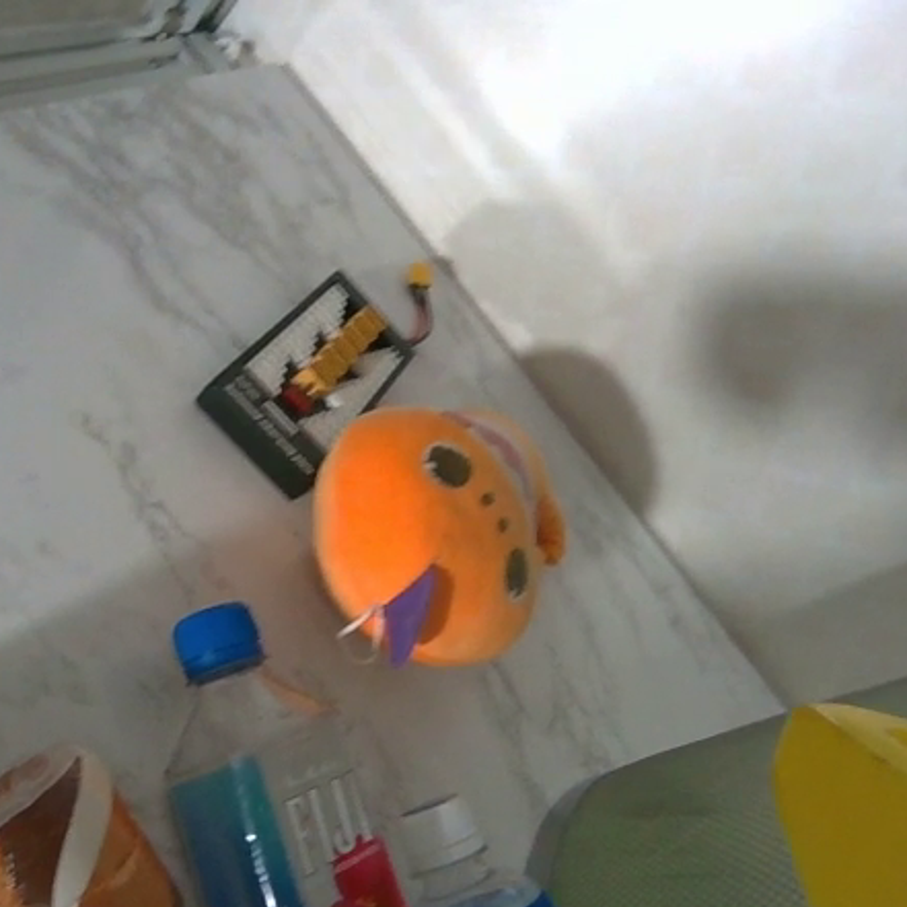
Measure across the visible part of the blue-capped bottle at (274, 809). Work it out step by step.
Real size ≈ 6.0 cm
Edges: (184, 837), (355, 785)
Apparent size = √((355 − 184)² + (837 − 785)²) = 179 px
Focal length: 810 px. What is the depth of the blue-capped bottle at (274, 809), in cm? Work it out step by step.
Depth = focal length × real size ÷ apparent size = 810 × 6.0 ÷ 179 = 27.2 cm
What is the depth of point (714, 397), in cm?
55.0
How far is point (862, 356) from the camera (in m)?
0.493
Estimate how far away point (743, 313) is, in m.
0.513
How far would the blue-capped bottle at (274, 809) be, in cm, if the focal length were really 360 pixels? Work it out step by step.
Depth = focal length × real size ÷ apparent size = 360 × 6.0 ÷ 179 = 12.1 cm
